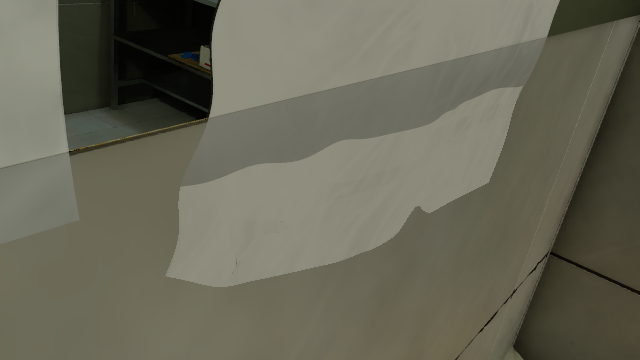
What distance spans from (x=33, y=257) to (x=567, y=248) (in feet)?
2.14

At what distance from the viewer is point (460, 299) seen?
0.42m

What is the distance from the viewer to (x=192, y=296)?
160 mm

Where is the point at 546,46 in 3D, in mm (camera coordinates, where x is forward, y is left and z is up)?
(342, -134, 79)

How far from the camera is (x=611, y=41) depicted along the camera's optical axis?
492mm

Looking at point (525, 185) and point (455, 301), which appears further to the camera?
point (525, 185)

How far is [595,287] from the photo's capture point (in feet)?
2.16

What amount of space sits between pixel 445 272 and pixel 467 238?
0.03 m

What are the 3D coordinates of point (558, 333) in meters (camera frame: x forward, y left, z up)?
(0.701, -0.289, -0.186)

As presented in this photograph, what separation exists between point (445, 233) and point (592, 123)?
334 millimetres

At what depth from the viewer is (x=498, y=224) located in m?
0.42

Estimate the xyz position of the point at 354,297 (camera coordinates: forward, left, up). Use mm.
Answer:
(254, -15, -52)

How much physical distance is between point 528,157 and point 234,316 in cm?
29.8

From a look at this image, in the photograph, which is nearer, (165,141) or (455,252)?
(165,141)

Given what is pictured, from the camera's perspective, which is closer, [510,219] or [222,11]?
[222,11]

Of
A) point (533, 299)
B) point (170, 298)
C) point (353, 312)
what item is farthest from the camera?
point (533, 299)

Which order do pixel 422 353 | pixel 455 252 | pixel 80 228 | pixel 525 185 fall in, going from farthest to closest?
pixel 525 185 → pixel 422 353 → pixel 455 252 → pixel 80 228

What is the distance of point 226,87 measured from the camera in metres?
0.13

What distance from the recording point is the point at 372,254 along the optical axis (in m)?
0.25

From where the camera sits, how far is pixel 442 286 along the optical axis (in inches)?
14.33

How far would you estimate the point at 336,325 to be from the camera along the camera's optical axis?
25.0 cm

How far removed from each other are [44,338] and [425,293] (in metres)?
0.25

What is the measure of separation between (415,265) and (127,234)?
0.20m
